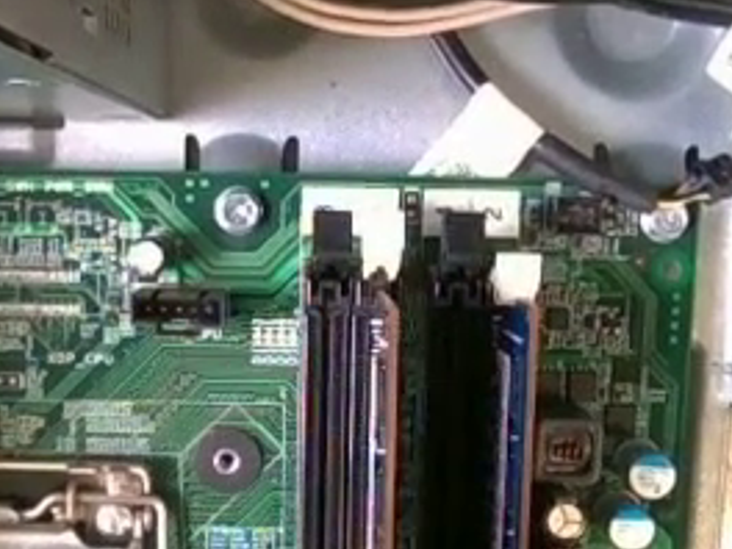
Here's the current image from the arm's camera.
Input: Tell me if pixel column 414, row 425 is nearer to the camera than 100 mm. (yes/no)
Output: no
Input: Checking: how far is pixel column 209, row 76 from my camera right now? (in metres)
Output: 0.193 m
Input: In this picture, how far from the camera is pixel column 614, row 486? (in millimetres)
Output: 190 mm
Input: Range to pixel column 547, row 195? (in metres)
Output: 0.190 m
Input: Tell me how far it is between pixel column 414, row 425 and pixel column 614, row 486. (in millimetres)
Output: 40 mm
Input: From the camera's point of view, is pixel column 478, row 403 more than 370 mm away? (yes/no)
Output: no
